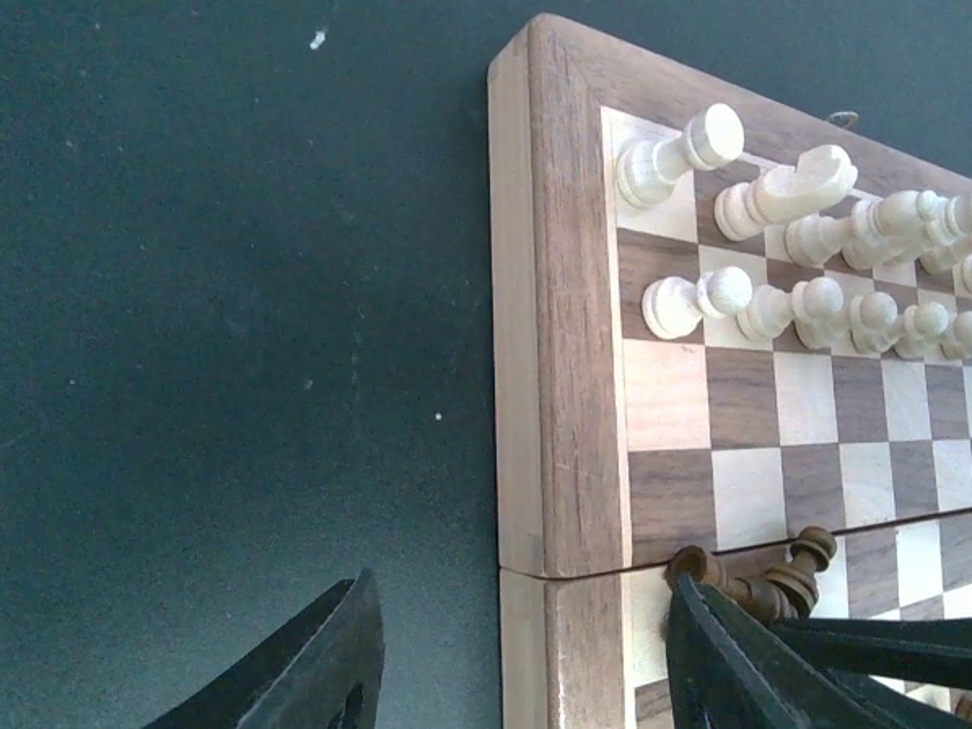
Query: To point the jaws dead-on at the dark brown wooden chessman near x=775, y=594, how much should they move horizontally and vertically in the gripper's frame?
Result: right by 6.5 centimetres, then down by 4.9 centimetres
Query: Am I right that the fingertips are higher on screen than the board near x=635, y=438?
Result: no
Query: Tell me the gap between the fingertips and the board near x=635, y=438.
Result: 7.8 centimetres
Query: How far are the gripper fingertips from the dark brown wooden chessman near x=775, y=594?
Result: 9.9 centimetres
